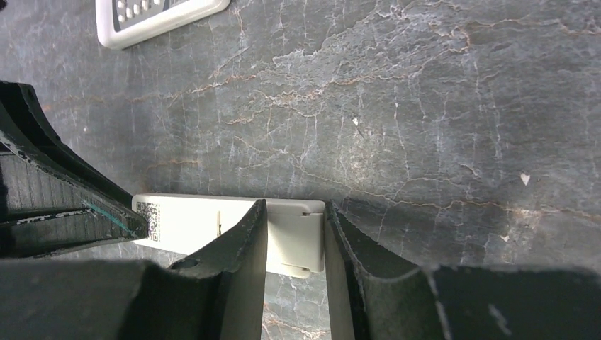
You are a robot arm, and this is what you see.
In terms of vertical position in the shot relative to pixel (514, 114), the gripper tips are further down.
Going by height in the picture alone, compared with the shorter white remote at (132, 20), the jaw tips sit lower.
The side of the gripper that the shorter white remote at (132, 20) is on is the left.
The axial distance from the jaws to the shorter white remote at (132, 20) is 13 centimetres.
